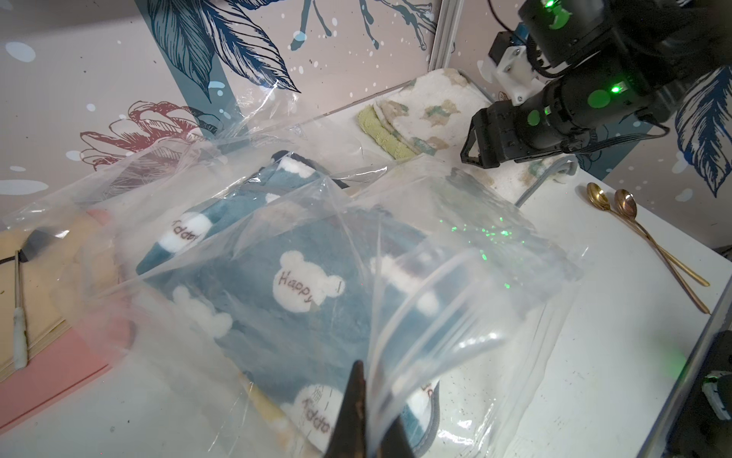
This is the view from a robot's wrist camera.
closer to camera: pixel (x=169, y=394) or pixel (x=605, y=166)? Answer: pixel (x=169, y=394)
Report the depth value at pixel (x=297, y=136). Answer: 56.1 cm
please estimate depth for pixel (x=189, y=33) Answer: 42.3 cm
